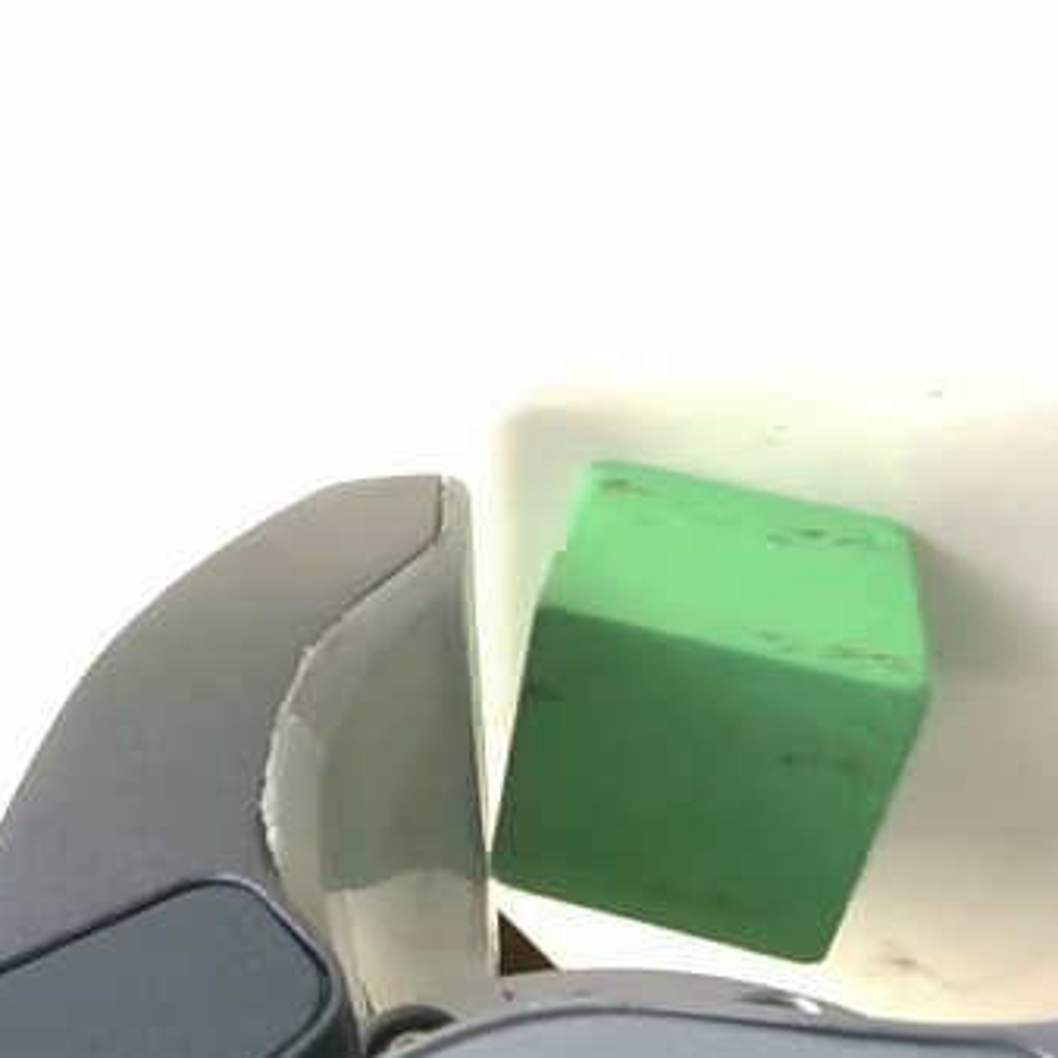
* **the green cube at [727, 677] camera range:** 12.2 centimetres
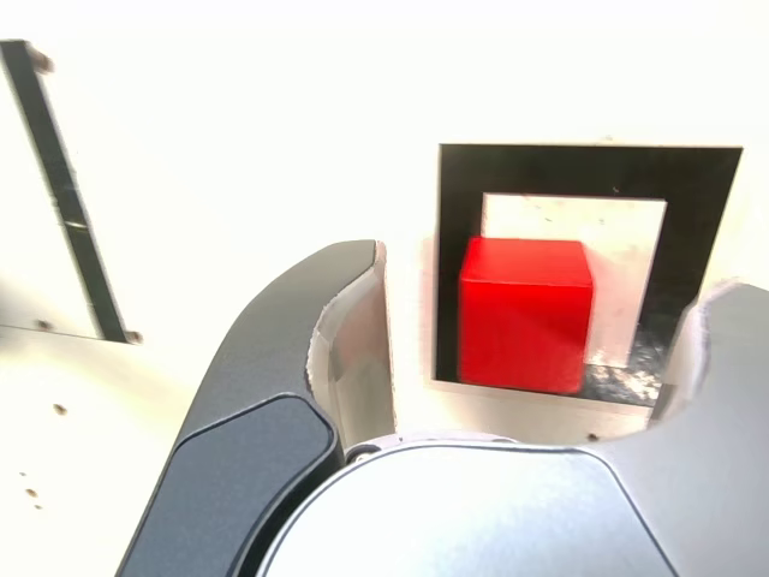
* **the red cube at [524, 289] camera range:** 14.6 centimetres
